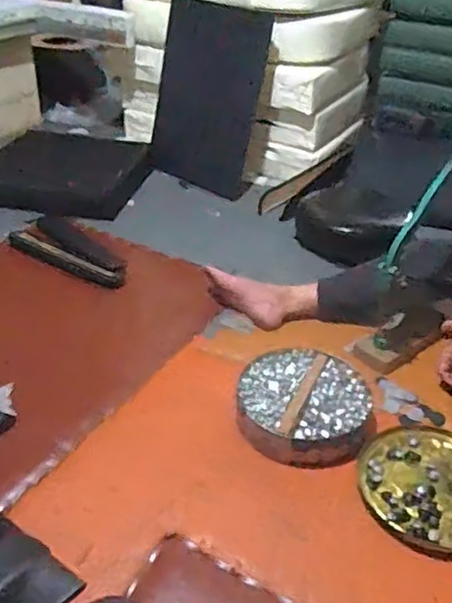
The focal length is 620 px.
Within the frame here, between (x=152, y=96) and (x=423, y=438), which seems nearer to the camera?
(x=423, y=438)

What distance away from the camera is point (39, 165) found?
196.1 centimetres

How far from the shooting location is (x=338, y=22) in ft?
6.190

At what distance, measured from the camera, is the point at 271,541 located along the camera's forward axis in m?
1.003

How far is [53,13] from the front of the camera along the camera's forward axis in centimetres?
202.8

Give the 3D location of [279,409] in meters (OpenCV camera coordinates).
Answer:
(0.100, 0.198, 1.164)

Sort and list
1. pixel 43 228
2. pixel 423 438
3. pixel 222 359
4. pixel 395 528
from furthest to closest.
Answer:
pixel 43 228 > pixel 222 359 > pixel 423 438 > pixel 395 528

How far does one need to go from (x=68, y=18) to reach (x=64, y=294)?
1.038m

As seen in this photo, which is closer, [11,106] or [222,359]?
[222,359]

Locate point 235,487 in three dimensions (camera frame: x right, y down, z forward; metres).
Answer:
(0.017, 0.305, 1.045)

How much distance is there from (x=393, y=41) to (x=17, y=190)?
4.581 feet

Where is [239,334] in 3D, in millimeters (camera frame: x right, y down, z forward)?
(32, 76, 1436)

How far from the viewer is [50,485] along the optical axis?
107.4cm

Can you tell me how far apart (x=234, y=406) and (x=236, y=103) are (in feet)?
3.440

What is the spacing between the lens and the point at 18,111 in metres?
2.314

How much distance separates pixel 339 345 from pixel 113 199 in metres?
0.910

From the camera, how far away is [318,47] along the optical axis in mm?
1875

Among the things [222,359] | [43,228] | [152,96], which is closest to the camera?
[222,359]

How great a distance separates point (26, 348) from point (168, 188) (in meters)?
0.730

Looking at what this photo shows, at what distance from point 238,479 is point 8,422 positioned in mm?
425

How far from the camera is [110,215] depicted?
189.7cm

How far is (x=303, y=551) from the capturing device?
3.273 feet

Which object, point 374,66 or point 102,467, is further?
point 374,66
